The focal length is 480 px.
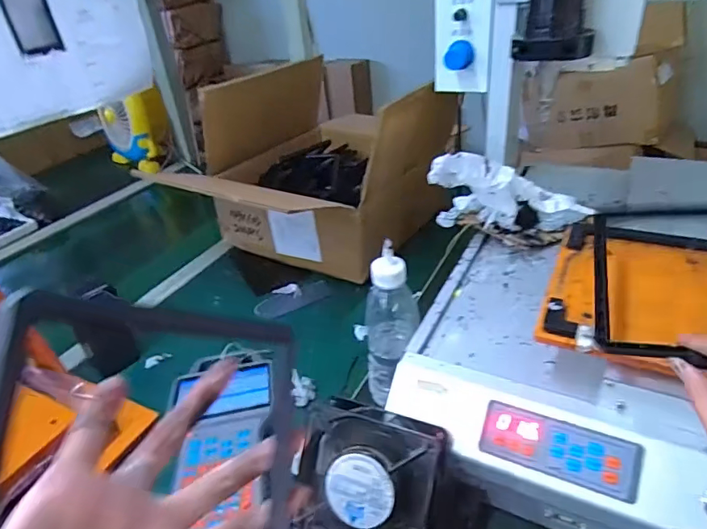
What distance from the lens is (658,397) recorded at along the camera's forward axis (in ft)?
1.213

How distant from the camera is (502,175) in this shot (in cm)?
56.2

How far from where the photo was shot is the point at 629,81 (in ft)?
4.922

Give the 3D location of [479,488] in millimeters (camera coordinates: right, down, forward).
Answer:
(116, 206, 440)

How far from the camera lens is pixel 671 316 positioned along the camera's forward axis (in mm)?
398

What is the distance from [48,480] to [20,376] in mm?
485

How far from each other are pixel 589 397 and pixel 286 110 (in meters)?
0.788

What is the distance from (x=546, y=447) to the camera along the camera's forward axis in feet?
1.258

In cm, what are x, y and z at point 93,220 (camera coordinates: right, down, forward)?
(-66.2, -11.2, 121.6)

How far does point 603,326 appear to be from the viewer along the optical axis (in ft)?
1.160

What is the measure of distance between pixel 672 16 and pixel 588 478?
157.2cm

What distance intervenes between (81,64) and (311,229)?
38.8 cm

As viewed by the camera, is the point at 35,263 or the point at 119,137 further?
the point at 119,137

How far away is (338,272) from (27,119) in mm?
473

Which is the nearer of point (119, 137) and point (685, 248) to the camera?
point (685, 248)

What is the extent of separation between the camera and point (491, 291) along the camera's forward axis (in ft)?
1.744

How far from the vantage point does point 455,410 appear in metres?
0.419

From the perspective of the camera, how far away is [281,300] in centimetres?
77.2

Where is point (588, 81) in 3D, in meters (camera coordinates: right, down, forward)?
(0.759, -0.590, 1.544)

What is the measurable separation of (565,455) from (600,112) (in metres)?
1.550

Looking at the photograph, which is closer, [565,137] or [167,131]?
[167,131]

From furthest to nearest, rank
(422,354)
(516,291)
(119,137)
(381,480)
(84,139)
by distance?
(84,139), (119,137), (516,291), (422,354), (381,480)

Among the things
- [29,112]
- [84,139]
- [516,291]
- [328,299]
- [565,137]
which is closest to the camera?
[516,291]
